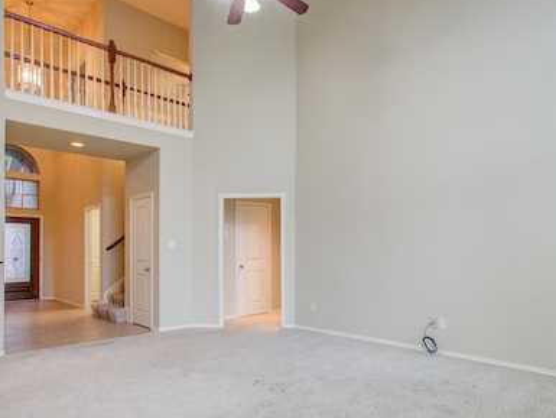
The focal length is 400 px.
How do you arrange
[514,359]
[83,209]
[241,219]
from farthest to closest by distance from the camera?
[83,209]
[241,219]
[514,359]

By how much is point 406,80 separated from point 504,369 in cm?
336

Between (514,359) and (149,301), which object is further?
(149,301)

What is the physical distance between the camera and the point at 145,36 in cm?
855

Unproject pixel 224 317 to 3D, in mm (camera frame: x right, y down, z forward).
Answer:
(-875, 1814, 6460)

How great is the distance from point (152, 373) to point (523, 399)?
10.5 ft

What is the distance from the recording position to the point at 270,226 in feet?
24.5

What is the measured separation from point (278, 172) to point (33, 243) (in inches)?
269

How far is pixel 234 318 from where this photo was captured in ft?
21.7

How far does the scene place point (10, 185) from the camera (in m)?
9.35

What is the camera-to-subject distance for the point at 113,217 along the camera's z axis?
7656 millimetres

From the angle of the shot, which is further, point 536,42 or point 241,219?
point 241,219

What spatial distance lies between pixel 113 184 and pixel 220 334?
3.96m

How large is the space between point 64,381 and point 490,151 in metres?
4.61

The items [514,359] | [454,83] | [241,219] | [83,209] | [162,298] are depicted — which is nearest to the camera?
[514,359]

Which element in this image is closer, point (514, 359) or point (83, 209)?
point (514, 359)

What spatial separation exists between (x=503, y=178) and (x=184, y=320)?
461 cm

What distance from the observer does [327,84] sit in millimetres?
5733

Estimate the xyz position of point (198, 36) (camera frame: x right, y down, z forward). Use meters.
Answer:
(-1.19, -2.57, 6.35)

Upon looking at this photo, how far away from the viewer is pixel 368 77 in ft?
17.1

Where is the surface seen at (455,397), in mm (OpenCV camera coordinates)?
(1416, 1499, 2951)

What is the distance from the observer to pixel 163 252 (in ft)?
19.1

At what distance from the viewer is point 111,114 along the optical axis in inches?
217
